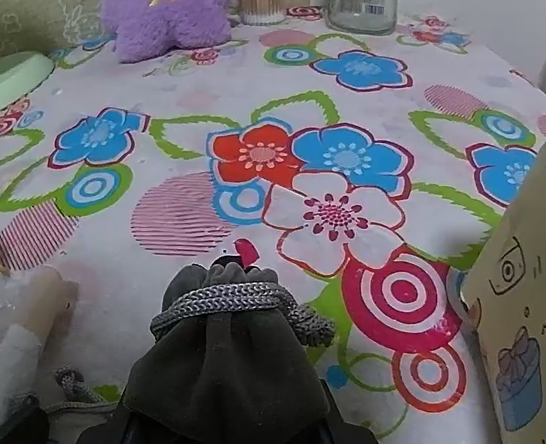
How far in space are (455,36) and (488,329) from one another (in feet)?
1.365

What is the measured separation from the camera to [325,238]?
7.75 inches

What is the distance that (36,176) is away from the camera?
255 millimetres

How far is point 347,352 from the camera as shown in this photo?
152 millimetres

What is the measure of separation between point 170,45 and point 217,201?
26.0 centimetres

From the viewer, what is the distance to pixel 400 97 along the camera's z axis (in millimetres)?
302

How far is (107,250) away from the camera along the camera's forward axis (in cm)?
19.8

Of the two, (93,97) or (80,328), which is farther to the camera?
(93,97)

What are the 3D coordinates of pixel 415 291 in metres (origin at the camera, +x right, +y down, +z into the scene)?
(0.061, 0.028, 0.172)

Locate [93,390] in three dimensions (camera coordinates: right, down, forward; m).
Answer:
(-0.069, 0.063, 0.142)

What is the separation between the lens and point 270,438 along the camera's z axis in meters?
0.087

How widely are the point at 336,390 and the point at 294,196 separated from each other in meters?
0.107

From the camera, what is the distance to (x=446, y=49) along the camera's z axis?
0.390 meters

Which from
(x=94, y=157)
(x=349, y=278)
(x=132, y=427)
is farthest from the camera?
(x=94, y=157)

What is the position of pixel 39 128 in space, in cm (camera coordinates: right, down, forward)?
(-19.1, -8.4, 31.0)

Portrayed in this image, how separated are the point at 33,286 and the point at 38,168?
13.6 centimetres

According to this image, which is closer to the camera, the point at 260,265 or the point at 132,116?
the point at 260,265

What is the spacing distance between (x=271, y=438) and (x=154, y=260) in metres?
0.122

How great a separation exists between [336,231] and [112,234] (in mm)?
112

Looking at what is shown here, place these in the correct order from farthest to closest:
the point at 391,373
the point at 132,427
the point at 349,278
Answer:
the point at 349,278, the point at 391,373, the point at 132,427

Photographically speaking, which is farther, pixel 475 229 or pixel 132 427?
pixel 475 229

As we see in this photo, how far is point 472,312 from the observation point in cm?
14.2

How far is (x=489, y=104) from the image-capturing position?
0.300m
